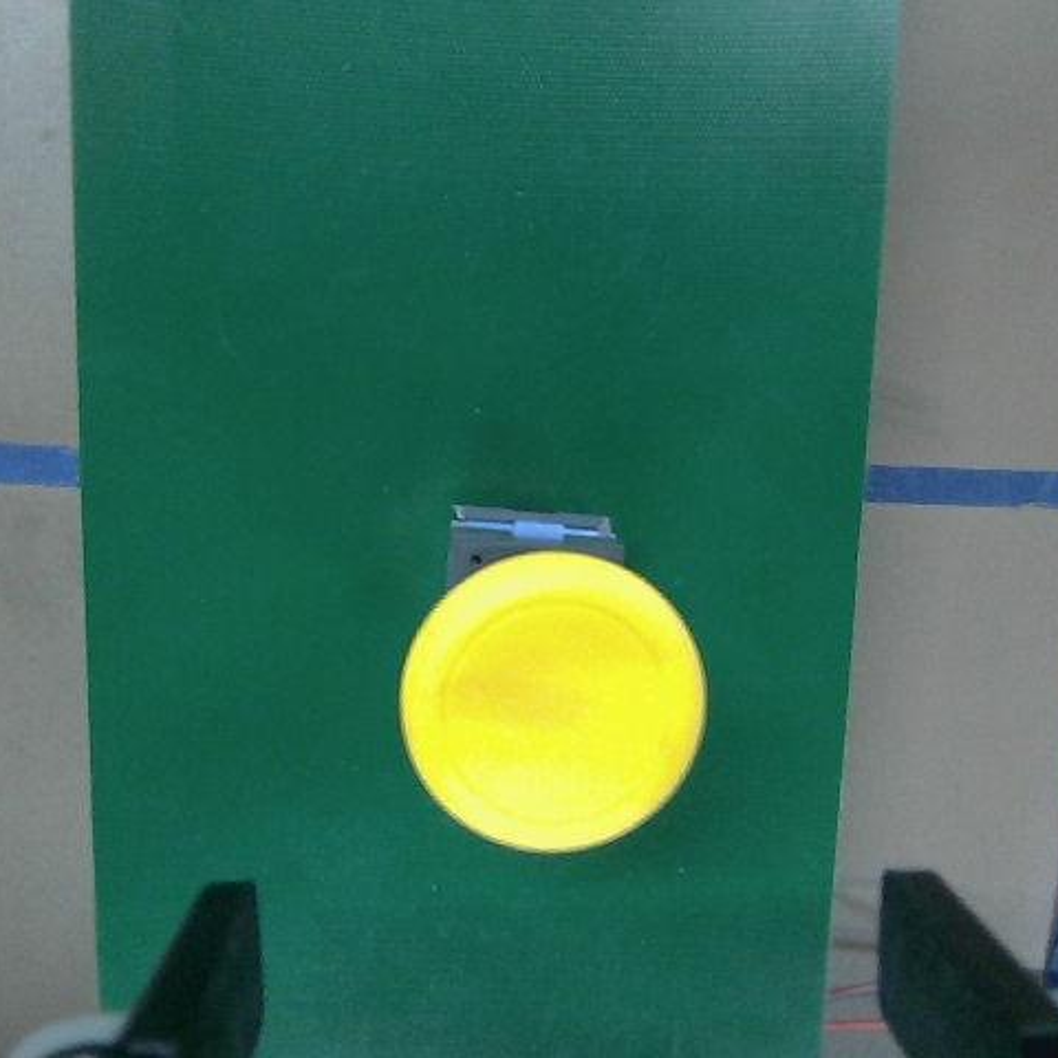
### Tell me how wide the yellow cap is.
47mm.

